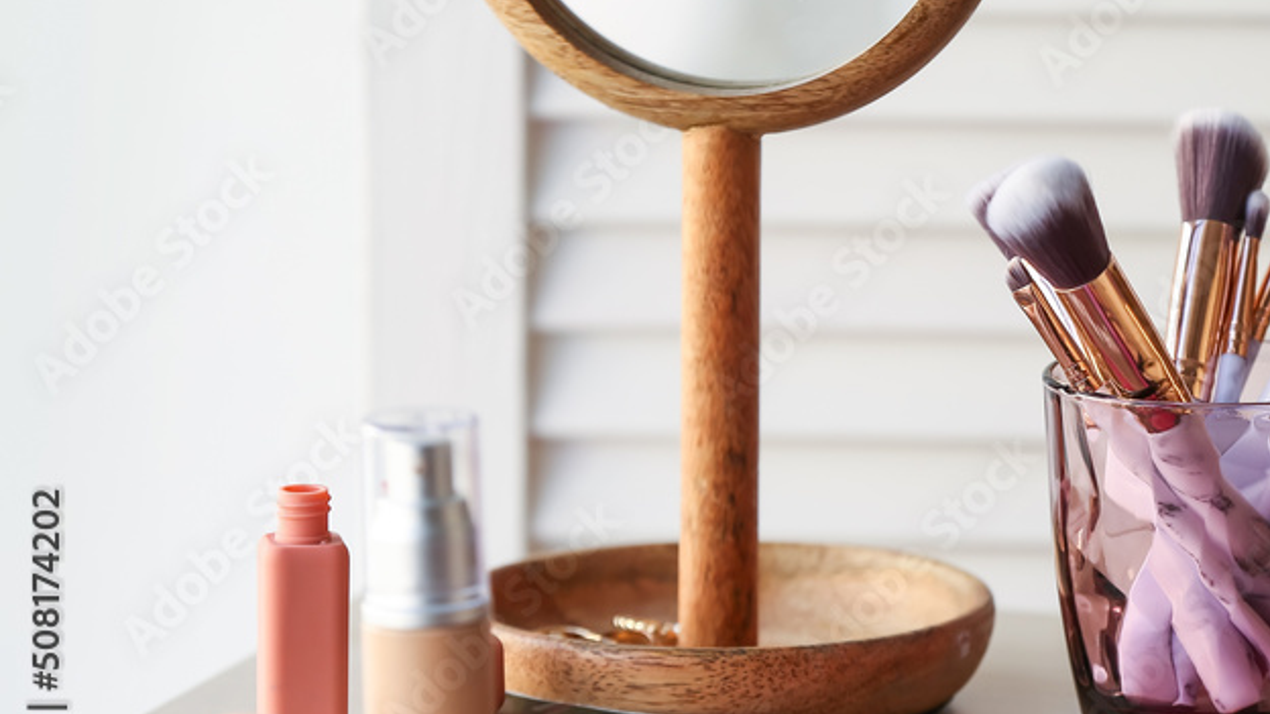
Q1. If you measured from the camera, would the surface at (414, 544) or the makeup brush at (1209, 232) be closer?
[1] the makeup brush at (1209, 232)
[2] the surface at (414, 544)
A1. [2]

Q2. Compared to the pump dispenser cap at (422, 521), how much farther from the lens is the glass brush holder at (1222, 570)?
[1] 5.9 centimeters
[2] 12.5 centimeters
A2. [2]

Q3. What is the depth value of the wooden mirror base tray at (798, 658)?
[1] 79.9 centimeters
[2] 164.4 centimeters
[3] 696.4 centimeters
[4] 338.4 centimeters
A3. [1]

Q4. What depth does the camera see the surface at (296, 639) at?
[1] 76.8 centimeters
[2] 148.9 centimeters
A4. [1]

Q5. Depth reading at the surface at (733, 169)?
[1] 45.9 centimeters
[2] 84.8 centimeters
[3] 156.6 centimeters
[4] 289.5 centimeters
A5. [2]

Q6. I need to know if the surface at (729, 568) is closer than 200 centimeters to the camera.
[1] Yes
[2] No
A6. [1]

